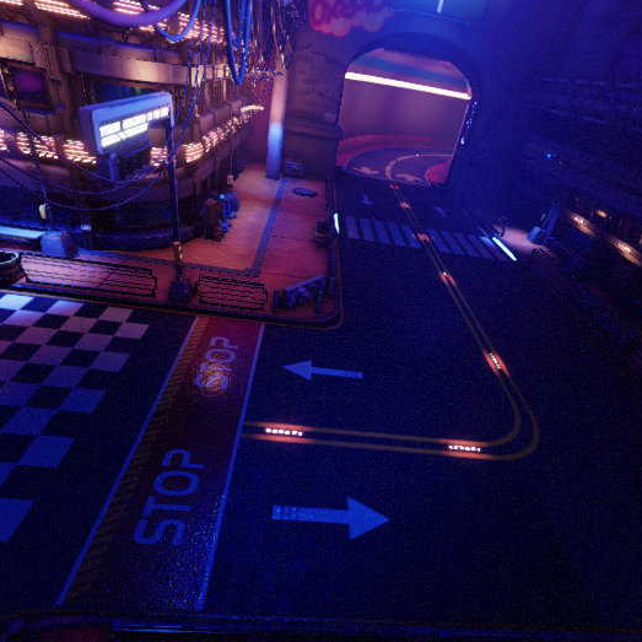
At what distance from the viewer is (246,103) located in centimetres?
3416

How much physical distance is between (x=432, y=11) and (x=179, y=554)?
3854cm

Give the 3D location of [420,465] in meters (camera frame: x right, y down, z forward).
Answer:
(2.92, 4.25, 11.10)

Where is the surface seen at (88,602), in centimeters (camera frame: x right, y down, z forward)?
(-442, 539, 734)

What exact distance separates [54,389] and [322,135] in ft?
103

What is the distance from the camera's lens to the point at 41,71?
16.2 metres

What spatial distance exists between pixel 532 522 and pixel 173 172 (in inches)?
608

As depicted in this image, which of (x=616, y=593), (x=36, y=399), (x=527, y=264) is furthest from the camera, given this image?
(x=527, y=264)

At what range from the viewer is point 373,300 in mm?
19319

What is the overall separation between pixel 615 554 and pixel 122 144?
16108mm

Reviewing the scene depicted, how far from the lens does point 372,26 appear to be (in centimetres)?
3244

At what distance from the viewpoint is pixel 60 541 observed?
819cm

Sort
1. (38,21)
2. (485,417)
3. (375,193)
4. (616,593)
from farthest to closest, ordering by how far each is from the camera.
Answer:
(375,193) > (38,21) > (485,417) > (616,593)

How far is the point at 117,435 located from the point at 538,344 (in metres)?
17.4

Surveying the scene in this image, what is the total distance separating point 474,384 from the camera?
579 inches

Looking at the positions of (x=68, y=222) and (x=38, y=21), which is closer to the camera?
(x=38, y=21)

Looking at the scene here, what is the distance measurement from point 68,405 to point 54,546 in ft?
14.0

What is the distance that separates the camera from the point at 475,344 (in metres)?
17.2

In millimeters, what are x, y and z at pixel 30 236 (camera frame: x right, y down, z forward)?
(-12470, -3565, 17673)

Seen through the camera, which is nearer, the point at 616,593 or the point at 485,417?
the point at 616,593

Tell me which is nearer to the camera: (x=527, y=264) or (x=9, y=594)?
(x=9, y=594)

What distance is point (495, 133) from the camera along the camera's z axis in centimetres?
3623

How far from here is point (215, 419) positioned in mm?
11580
